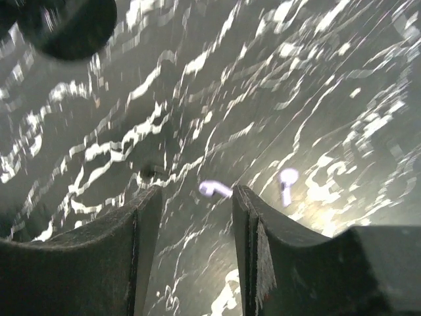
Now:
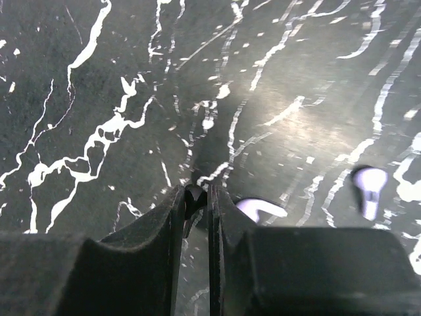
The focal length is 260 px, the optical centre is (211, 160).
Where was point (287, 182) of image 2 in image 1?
[237, 176]
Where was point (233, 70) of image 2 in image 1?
[215, 107]
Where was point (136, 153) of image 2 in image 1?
[151, 147]
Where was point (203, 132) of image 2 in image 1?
[191, 140]
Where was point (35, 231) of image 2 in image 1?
[77, 189]
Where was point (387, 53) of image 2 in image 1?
[302, 106]
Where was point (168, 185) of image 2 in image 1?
[164, 169]
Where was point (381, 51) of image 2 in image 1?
[299, 104]
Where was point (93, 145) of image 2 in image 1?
[128, 140]
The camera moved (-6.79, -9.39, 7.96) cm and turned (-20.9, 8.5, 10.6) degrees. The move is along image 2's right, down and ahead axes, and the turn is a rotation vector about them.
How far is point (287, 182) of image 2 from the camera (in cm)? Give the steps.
Match in image 1: (237, 176)
Lens distortion: small
Without the rotation = (237, 176) rotated by (20.9, -8.5, -10.6) degrees = (192, 77)
Shift in y = 77 - 182 = -105 px
Pixels from centre = 77 - 160 = -83 px
Depth = (focal length * move down - pixels from centre * move ahead) / shift = (260 * (-9.39) - (-83) * 7.96) / (-105) = (-2441.4 - (-660.68)) / (-105) = -1780.72 / (-105) = 17.0 cm
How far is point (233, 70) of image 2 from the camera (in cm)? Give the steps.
Match in image 1: (215, 107)
Lens distortion: small
Without the rotation = (215, 107) rotated by (20.9, -8.5, -10.6) degrees = (152, -2)
Shift in x = 152 - 233 = -81 px
Pixels from centre = 152 - 211 = -59 px
Depth = (focal length * move right - pixels from centre * move ahead) / shift = (260 * (-6.79) - (-59) * 7.96) / (-81) = (-1765.4 - (-469.64)) / (-81) = -1295.76 / (-81) = 16.0 cm
